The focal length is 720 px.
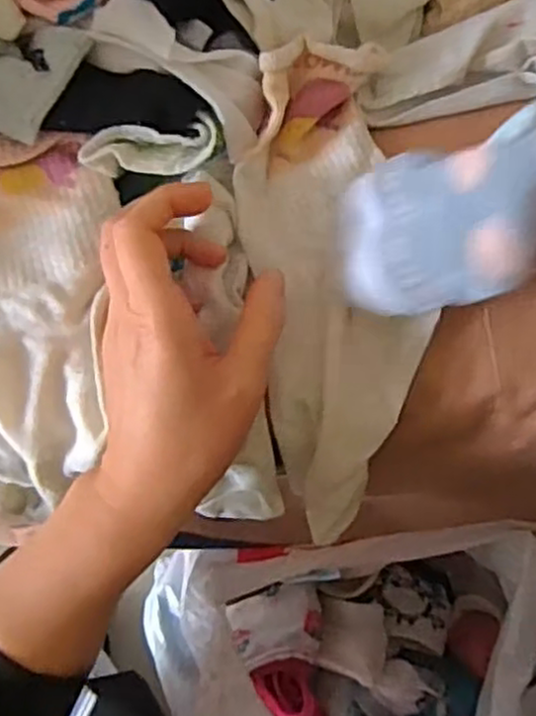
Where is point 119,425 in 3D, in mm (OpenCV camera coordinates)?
(-67, 29, 320)

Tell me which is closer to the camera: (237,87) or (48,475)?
(237,87)

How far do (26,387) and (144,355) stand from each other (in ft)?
0.29

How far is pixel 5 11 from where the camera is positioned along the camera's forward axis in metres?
0.33

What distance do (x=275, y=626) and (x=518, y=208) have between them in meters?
0.49

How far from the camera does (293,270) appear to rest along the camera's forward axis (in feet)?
1.18

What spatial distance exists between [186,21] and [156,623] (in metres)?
0.53

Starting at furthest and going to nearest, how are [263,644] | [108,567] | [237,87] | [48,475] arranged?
[263,644], [48,475], [237,87], [108,567]

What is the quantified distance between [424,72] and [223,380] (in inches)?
7.94

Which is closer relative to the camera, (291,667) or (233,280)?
(233,280)

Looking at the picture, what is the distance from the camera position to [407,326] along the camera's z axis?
0.35 m

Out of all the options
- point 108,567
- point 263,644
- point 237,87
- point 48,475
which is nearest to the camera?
point 108,567

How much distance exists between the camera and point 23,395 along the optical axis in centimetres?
35.6

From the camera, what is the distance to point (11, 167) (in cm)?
35.3

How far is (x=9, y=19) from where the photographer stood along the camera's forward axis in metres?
0.33

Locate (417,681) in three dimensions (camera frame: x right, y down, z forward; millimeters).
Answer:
(129, 281, 670)

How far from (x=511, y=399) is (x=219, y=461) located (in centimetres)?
15.3

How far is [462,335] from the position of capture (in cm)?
36.3

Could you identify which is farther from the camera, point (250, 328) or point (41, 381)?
point (41, 381)

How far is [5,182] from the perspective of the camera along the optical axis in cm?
35.2

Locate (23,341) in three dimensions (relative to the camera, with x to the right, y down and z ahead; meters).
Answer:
(-0.122, -0.009, 0.352)

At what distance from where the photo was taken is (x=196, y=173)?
1.164ft

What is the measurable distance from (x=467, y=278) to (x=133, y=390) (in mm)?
148
